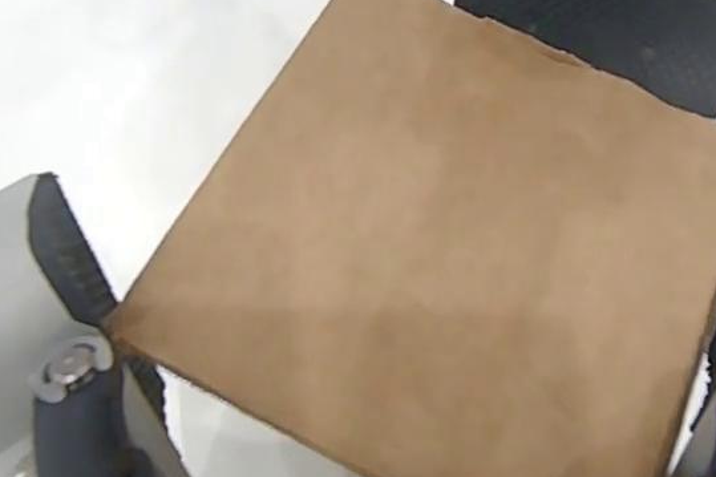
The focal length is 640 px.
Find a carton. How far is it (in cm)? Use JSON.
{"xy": [440, 278], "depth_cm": 9.4}
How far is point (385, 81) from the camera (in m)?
0.10
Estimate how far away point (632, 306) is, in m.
0.10
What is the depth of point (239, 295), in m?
0.09
